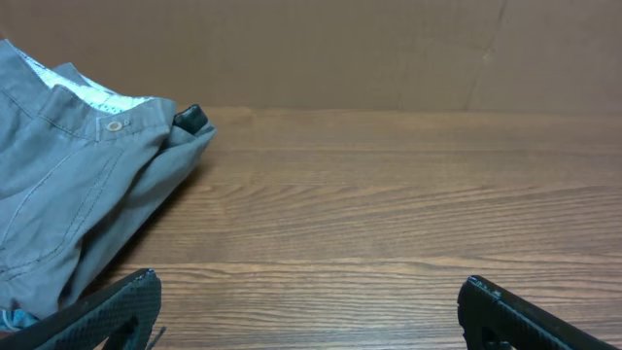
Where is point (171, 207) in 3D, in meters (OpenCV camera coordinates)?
(-0.161, 0.036, 0.362)

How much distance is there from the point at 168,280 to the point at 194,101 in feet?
1.298

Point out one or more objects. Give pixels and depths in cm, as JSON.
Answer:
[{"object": "brown cardboard wall", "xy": [339, 49], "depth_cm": 55.2}, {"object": "shorts", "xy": [67, 185], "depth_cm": 23.6}]

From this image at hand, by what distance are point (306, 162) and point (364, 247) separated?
0.555 ft

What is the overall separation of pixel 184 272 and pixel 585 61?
77.1 cm

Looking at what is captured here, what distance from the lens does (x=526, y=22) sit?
54.8 cm

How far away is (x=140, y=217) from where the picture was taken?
0.292m

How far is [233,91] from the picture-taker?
58.4cm

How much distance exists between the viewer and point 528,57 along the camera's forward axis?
58.4cm

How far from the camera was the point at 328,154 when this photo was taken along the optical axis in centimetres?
47.8

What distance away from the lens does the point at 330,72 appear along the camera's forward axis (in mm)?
575

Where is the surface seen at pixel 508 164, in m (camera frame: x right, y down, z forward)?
(0.299, -0.017, 0.476)

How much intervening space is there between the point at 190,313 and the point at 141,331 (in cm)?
19.5

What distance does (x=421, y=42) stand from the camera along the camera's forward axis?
1.819 feet

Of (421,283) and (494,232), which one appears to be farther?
(494,232)

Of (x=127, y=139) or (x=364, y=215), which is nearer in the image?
(x=127, y=139)

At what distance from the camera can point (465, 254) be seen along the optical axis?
32.6 cm
